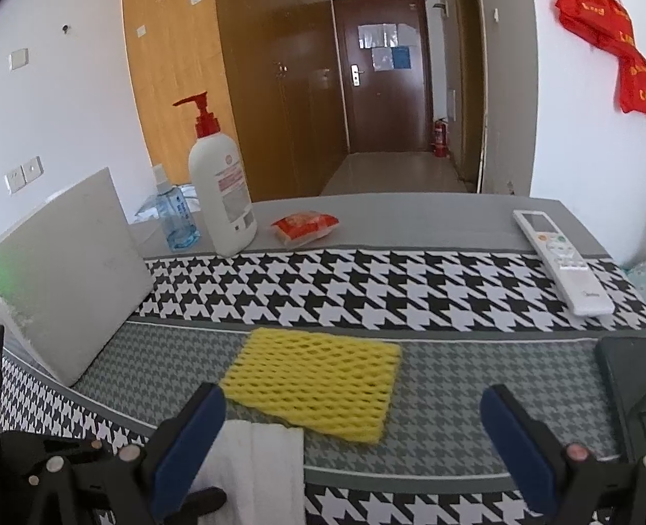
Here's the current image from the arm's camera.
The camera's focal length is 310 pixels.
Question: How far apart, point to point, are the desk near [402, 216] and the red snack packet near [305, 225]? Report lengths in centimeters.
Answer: Approximately 13.0 centimeters

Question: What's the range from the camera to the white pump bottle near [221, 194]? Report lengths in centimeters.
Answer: Approximately 33.7 centimeters

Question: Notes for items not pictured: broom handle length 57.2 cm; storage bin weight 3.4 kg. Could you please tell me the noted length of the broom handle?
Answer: 57.2 cm

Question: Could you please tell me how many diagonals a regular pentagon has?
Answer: A regular pentagon has five diagonals.

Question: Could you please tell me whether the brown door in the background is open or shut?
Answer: It is shut.

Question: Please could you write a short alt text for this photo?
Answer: A robot gripper's view of household items on a black, white and grey patterned tabletop.

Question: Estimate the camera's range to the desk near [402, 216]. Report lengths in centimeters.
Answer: Approximately 39.3 centimeters

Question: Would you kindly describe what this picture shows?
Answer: Two gripper fingers reach over a table with a houndstooth-patterned cover, holding a yellow textured cloth, a white cloth, bottles, a small red packet and a white remote.

